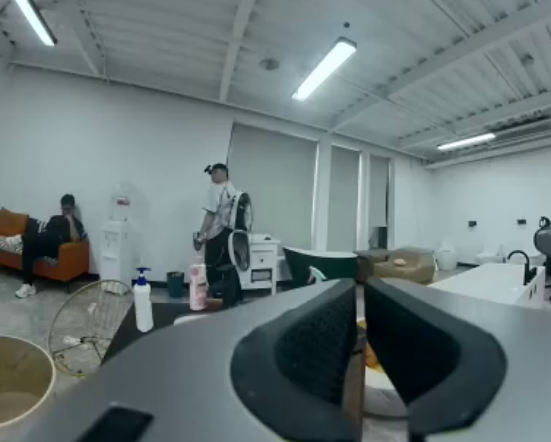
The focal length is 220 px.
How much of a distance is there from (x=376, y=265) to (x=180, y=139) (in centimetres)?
335.0

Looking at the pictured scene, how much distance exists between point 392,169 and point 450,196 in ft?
5.32

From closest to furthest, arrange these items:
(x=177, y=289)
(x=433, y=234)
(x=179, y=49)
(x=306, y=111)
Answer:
1. (x=179, y=49)
2. (x=177, y=289)
3. (x=306, y=111)
4. (x=433, y=234)

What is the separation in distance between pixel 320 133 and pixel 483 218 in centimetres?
384.9

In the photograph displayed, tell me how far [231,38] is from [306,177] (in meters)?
2.54

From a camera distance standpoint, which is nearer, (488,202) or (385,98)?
(385,98)

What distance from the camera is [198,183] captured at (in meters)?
3.28

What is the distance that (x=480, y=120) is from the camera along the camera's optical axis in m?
2.12

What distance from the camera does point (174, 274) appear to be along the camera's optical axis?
9.571 feet

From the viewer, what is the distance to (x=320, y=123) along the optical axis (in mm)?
3456

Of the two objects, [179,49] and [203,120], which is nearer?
[179,49]

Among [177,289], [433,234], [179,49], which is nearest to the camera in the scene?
[179,49]

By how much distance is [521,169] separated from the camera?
2387mm

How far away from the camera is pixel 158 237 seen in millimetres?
3156

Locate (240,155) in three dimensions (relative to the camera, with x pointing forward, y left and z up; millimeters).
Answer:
(3479, 578, 990)

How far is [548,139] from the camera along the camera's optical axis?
63.70 inches

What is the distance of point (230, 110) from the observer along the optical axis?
3298 millimetres

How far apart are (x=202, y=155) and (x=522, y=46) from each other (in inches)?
165.91

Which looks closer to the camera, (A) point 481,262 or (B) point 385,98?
(B) point 385,98

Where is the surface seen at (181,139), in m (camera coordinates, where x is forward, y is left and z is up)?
(3.151, 1.404, 1.093)

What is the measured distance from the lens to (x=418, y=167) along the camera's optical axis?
14.280ft

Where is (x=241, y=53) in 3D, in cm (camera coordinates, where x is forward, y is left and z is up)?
(210.7, 50.5, 180.6)

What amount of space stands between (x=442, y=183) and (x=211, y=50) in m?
5.26
